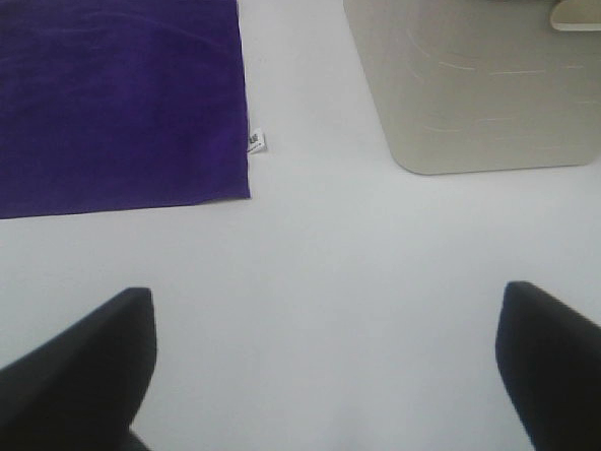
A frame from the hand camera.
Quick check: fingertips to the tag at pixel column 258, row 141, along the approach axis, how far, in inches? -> About 14.1 in.
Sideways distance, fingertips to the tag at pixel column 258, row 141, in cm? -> Left 5.5 cm.
